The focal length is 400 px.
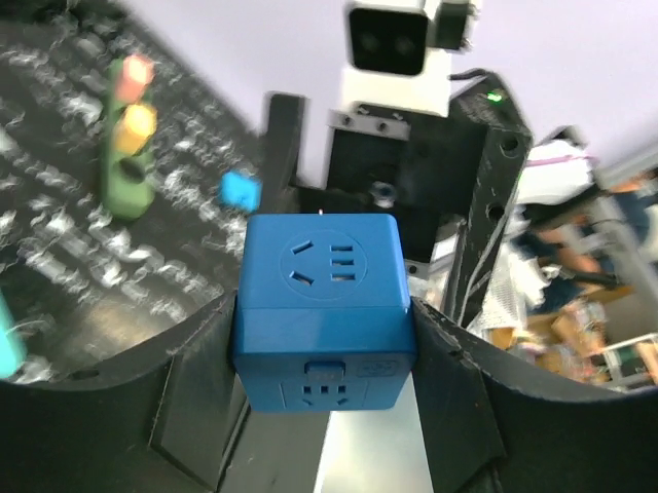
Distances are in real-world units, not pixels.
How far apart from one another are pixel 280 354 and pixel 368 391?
4.1 cm

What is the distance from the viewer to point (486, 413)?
0.075 meters

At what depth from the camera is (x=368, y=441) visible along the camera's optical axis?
0.596 m

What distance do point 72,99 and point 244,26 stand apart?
13.14 inches

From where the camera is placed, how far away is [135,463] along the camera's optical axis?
0.221 feet

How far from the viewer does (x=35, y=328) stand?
0.368m

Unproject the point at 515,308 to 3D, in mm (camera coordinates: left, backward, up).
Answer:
(-493, -1063, -156)

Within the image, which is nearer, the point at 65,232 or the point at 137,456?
the point at 137,456

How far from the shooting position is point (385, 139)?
229 mm

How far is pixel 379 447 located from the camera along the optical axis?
0.605 meters

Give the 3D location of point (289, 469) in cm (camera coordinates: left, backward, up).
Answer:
(5.0, -48.0, -26.5)

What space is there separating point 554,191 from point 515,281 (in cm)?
78.7

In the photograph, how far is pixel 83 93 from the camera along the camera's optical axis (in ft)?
1.747

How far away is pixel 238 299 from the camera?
0.133 m

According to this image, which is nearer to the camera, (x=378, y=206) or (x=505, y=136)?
(x=505, y=136)

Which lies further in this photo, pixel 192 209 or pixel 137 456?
pixel 192 209

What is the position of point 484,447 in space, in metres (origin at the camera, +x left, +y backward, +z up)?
(-0.029, -0.076, -0.038)

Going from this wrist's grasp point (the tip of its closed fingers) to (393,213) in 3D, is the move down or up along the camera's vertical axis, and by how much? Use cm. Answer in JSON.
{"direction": "up", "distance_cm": 4.2}

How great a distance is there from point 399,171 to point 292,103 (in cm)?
6.8

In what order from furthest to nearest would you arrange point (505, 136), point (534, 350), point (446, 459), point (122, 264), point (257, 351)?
1. point (534, 350)
2. point (122, 264)
3. point (505, 136)
4. point (257, 351)
5. point (446, 459)

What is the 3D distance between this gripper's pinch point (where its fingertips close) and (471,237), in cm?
8.5

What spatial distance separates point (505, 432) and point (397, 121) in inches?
7.28

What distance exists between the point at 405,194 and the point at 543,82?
61.0 centimetres

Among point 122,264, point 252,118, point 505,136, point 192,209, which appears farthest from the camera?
point 252,118

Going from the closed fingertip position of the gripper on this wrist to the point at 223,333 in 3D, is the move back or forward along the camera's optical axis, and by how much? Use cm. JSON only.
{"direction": "back", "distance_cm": 3.1}

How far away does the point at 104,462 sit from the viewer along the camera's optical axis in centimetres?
6.0

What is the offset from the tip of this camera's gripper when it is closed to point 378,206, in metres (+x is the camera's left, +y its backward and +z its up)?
(-0.031, -0.091, 0.045)
